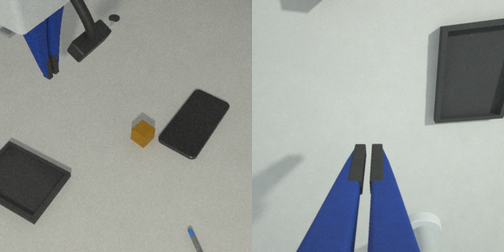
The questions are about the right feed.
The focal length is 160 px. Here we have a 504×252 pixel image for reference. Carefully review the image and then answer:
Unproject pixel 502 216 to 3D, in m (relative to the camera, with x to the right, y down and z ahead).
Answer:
(0.297, 0.216, 0.378)

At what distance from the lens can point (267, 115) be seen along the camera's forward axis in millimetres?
265

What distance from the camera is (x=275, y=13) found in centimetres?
19.3

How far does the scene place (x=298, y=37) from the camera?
0.670ft

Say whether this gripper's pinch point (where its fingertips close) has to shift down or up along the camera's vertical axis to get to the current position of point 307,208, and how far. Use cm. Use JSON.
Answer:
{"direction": "down", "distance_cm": 18.5}

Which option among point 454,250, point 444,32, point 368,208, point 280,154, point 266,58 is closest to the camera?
point 444,32

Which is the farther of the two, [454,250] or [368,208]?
[454,250]

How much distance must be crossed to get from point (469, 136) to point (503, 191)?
174 mm

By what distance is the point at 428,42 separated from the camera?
202 millimetres

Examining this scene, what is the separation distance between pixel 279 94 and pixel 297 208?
0.982 feet

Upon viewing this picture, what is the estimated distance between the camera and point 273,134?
0.284 m

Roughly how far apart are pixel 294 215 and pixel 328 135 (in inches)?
11.16

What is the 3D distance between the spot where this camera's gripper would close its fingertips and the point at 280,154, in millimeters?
250

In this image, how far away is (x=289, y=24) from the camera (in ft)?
0.649

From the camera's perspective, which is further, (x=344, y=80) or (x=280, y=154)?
(x=280, y=154)

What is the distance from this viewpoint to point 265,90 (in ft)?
0.797

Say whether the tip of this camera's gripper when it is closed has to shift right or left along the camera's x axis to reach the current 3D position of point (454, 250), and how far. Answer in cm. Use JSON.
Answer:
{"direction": "right", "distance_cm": 23.6}

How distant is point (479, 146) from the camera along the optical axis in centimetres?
27.9

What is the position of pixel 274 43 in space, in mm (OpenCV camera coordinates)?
(-137, -109, 209)

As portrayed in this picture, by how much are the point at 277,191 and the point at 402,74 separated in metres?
0.375

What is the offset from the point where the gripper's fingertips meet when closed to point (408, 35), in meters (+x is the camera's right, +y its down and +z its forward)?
(0.047, -0.135, 0.059)

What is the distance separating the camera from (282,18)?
0.639ft

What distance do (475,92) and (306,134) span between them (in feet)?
0.921

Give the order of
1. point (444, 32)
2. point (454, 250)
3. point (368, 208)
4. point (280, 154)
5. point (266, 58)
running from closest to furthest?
point (444, 32), point (266, 58), point (280, 154), point (368, 208), point (454, 250)

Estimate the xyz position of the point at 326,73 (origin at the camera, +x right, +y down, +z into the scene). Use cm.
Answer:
(-7.4, -7.6, 22.6)

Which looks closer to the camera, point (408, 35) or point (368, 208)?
point (408, 35)

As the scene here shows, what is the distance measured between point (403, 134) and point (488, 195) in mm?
248
